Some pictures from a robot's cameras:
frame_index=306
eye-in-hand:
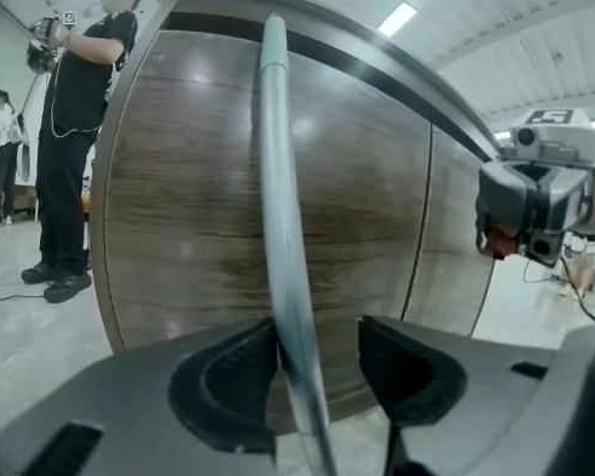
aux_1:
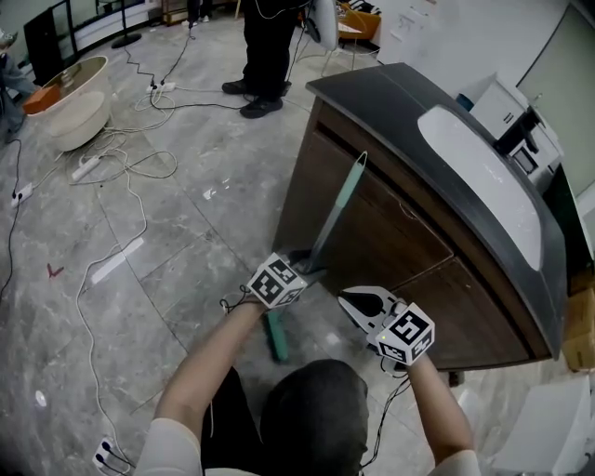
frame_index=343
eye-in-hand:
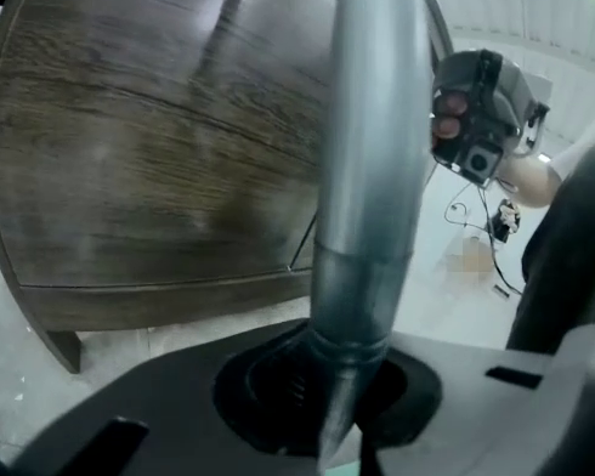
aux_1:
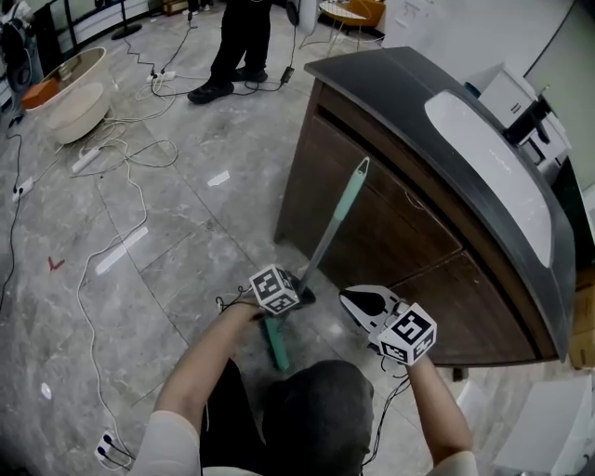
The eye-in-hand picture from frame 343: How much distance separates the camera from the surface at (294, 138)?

19.9 cm.

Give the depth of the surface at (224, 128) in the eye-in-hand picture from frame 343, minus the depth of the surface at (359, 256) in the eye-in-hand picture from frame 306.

-6.0 cm.

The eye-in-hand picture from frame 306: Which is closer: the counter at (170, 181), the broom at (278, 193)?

The broom.

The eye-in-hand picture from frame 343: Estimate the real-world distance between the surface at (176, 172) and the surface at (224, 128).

6.2 cm.

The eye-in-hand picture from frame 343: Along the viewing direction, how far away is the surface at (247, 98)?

14.8 cm.

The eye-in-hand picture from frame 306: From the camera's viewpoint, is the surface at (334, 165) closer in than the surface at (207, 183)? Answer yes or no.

No.

